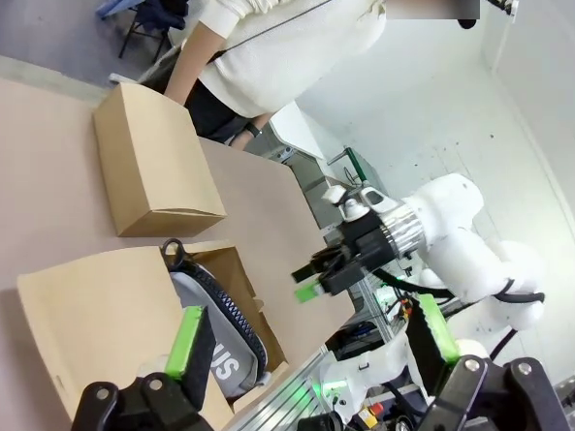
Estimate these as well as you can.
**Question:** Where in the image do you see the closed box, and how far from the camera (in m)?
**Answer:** (x=153, y=159), 0.50 m

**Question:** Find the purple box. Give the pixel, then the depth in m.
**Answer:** I can't spot any purple box.

